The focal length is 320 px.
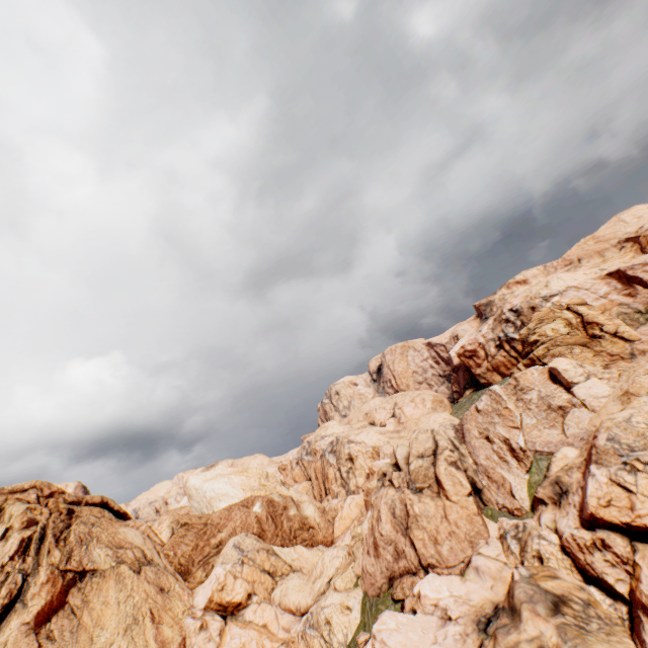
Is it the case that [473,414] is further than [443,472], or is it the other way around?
[473,414]

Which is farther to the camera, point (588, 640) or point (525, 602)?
point (525, 602)

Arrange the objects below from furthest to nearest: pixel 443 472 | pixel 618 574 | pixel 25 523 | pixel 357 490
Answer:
pixel 357 490 → pixel 25 523 → pixel 443 472 → pixel 618 574

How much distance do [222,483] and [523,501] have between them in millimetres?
50385

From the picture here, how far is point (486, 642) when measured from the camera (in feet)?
51.4

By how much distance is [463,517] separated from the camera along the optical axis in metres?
22.8

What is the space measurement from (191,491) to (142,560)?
2446cm

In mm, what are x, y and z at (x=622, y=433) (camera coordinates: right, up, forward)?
(15962, -5881, 17344)

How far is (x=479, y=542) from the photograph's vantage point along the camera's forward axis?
2164cm

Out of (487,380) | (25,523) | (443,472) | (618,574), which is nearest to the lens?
(618,574)

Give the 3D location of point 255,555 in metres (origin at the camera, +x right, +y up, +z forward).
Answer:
(-8.38, -28.36, 39.72)

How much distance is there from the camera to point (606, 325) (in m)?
25.5

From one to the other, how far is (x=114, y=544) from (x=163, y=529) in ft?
124

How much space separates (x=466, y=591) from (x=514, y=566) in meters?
3.85

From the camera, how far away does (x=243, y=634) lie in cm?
3189

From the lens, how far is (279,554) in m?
43.9

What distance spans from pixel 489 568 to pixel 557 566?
366cm

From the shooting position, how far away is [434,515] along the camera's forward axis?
2427 cm

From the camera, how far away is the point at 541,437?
23.9m

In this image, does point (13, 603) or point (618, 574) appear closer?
point (618, 574)

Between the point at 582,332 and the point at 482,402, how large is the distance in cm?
1000

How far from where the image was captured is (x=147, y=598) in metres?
32.2

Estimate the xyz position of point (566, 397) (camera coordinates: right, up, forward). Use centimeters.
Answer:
(1776, -538, 2373)
